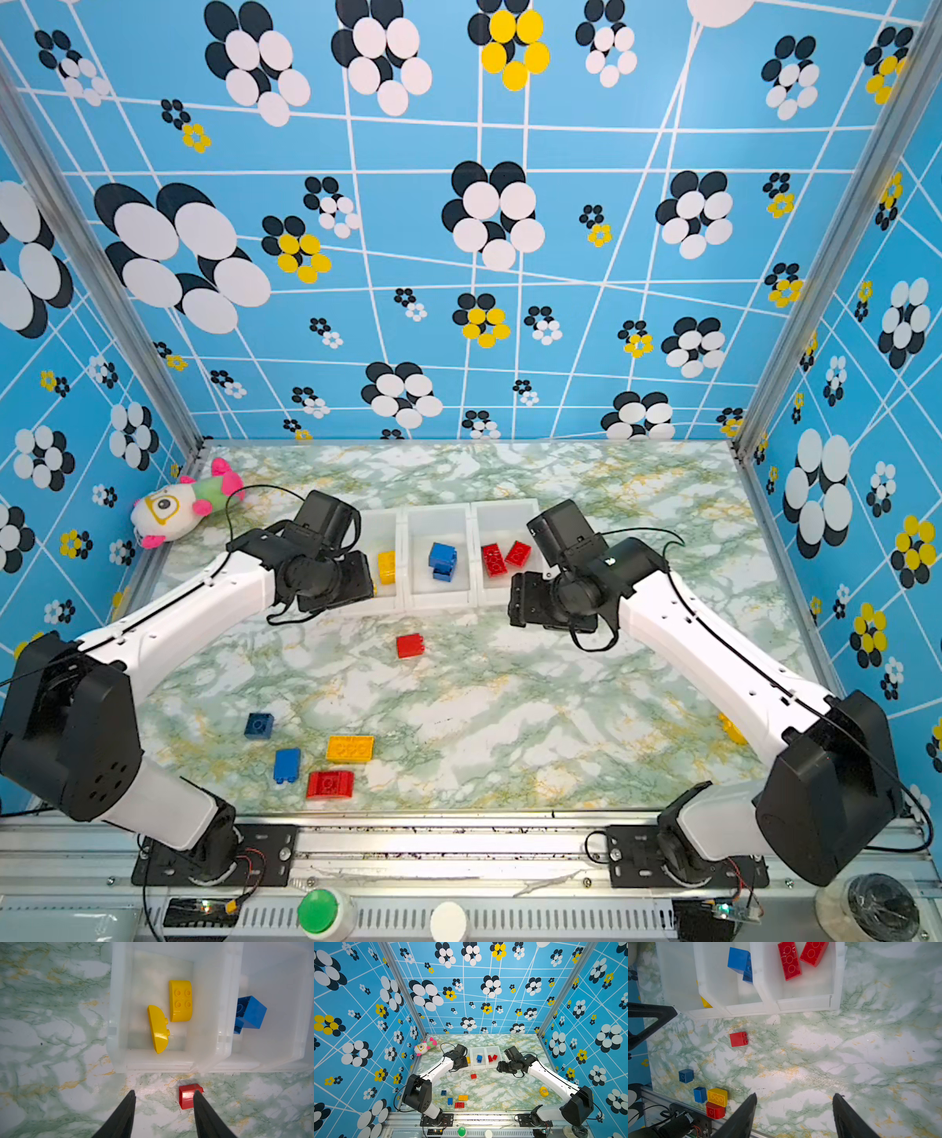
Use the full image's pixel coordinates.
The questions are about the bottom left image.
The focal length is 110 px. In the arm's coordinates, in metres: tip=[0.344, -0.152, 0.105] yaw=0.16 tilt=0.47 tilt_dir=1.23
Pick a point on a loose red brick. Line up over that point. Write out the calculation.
Loose red brick: pixel (186, 1096)
Where the gripper would land: (151, 1069)
Error right in the picture ≈ 0.065 m
Error up in the picture ≈ -0.058 m
Picture right, in the arm's axes = (cos(yaw), sin(yaw)) = (cos(0.16), sin(0.16)) = (0.987, 0.159)
Picture up, in the arm's axes = (-sin(yaw), cos(yaw)) = (-0.159, 0.987)
Move = error right × picture right + error up × picture up = 0.065 × (0.987, 0.159) + (-0.058) × (-0.159, 0.987) = (0.073, -0.047) m
Goal = tip + move = (0.344, -0.152) + (0.073, -0.047) = (0.417, -0.199) m
Distance to move = √(0.073² + (-0.047)²) = 0.087 m
Lined up already (within 0.02 m)? 0.087 ≥ 0.02, so no
